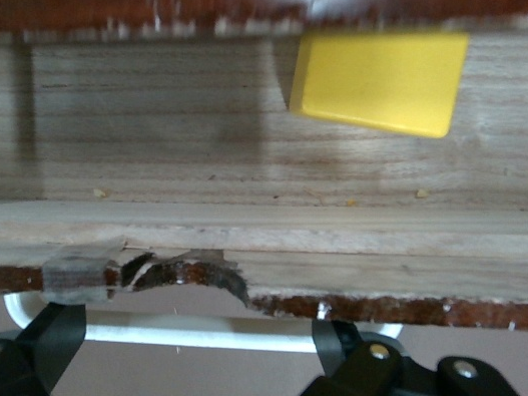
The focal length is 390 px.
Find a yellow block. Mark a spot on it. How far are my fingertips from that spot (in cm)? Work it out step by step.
Where the fingertips would meet: pixel (198, 306), depth ≈ 16.4 cm
Yellow block: pixel (394, 82), depth ≈ 14.9 cm
Ahead = object depth − fingertip depth = 14.9 − 16.4 = -1.5 cm
Right of the fingertips ≈ 7.6 cm
Down from the fingertips ≈ -9.2 cm
Distance = √(ahead² + right² + down²) = √((-1.5)² + 7.6² + (-9.2)²) = 12.0 cm
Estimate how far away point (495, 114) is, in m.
0.173
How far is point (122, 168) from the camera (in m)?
0.183
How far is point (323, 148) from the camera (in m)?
0.176
